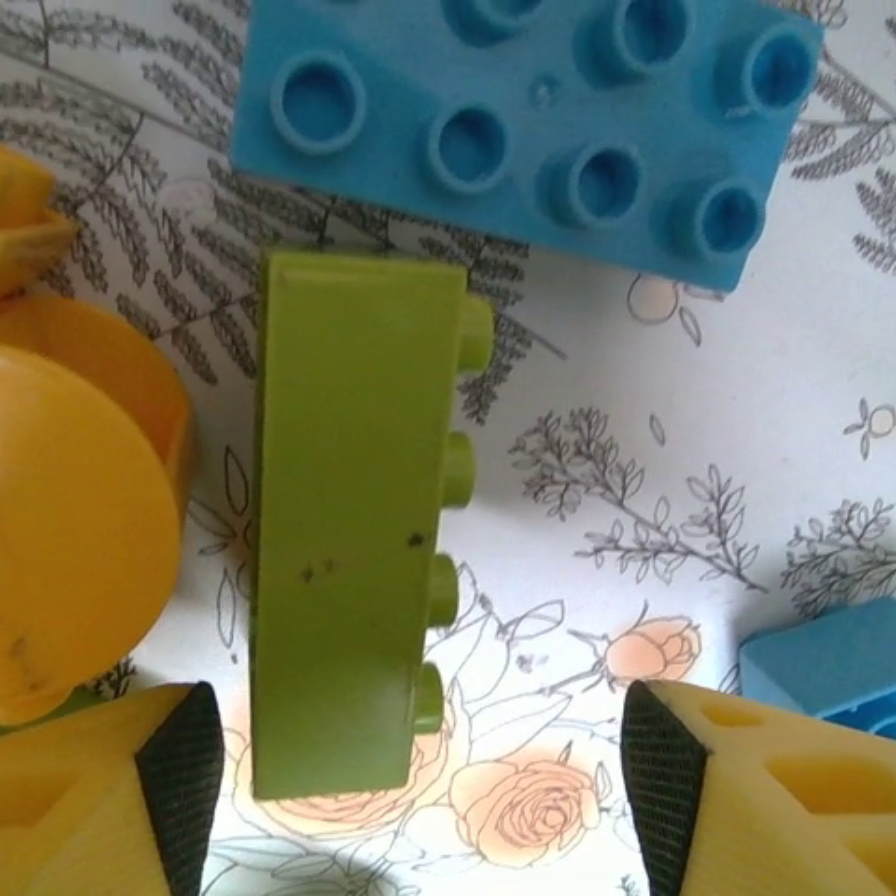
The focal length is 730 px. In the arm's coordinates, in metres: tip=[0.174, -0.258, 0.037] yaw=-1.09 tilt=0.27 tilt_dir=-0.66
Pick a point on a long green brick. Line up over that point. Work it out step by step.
Long green brick: at (353, 542)
Going straight down, the gripper lands at: (419, 715)
Error right in the image ~ -0.008 m
Error up in the image ~ 0.027 m
Image right, in the arm's axes = (cos(yaw), sin(yaw)) = (cos(-1.09), sin(-1.09)) = (0.462, -0.887)
Image up, in the arm's axes = (-sin(yaw), cos(yaw)) = (0.887, 0.462)
Move = error right * image right + error up * image up = -0.008 * (0.462, -0.887) + 0.027 * (0.887, 0.462) = (0.020, 0.020) m
Goal = tip + move = (0.174, -0.258) + (0.020, 0.020) = (0.194, -0.238) m
Distance to move = sqrt(0.020**2 + 0.020**2) = 0.028 m
Lined up before the move (within 0.02 m)? 0.028 >= 0.02, so no
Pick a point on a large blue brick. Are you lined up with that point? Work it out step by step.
Large blue brick: at (532, 111)
Going straight down, the gripper lands at: (419, 715)
Error right in the image ~ 0.015 m
Error up in the image ~ 0.072 m
Image right, in the arm's axes = (cos(yaw), sin(yaw)) = (cos(-1.09), sin(-1.09)) = (0.462, -0.887)
Image up, in the arm's axes = (-sin(yaw), cos(yaw)) = (0.887, 0.462)
Move = error right * image right + error up * image up = 0.015 * (0.462, -0.887) + 0.072 * (0.887, 0.462) = (0.071, 0.020) m
Goal = tip + move = (0.174, -0.258) + (0.071, 0.020) = (0.245, -0.238) m
Distance to move = sqrt(0.071**2 + 0.020**2) = 0.074 m
Lined up (within 0.02 m)? 0.074 >= 0.02, so no
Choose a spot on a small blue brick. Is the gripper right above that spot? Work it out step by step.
Small blue brick: at (859, 674)
Going straight down, the gripper lands at: (419, 715)
Error right in the image ~ 0.075 m
Error up in the image ~ -0.012 m, ignoring height (the point only appears above the landing spot because of the viewpoint)
Image right, in the arm's axes = (cos(yaw), sin(yaw)) = (cos(-1.09), sin(-1.09)) = (0.462, -0.887)
Image up, in the arm's axes = (-sin(yaw), cos(yaw)) = (0.887, 0.462)
Move = error right * image right + error up * image up = 0.075 * (0.462, -0.887) + (-0.012) * (0.887, 0.462) = (0.024, -0.072) m
Goal = tip + move = (0.174, -0.258) + (0.024, -0.072) = (0.198, -0.330) m
Distance to move = sqrt(0.024**2 + (-0.072)**2) = 0.076 m
Lined up (within 0.02 m)? 0.076 >= 0.02, so no
